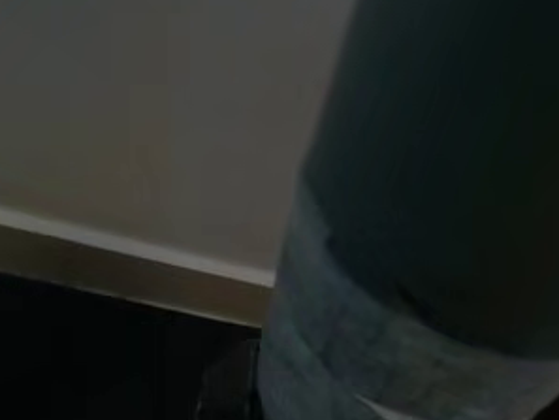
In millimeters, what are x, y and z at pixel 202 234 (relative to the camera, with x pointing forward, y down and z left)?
(747, 25, 75)

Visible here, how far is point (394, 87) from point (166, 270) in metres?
0.743

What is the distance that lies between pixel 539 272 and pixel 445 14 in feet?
0.065

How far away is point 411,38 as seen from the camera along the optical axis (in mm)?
52

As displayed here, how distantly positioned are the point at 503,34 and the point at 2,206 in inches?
28.70

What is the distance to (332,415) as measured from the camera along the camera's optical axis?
0.061 meters

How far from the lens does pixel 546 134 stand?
49 mm

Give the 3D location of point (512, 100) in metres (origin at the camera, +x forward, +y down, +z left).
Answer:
(0.049, -0.007, -0.015)

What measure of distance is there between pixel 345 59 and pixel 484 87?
14mm

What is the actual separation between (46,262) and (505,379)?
2.497 feet

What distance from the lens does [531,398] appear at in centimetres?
5.9

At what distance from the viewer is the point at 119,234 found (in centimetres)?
75.3

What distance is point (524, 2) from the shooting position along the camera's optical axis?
45mm

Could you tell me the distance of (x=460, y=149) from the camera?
5.3 centimetres

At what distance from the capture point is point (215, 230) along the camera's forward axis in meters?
0.740

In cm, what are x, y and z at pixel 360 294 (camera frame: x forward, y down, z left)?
(5.8, 0.6, -0.6)

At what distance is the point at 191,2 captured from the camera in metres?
0.515
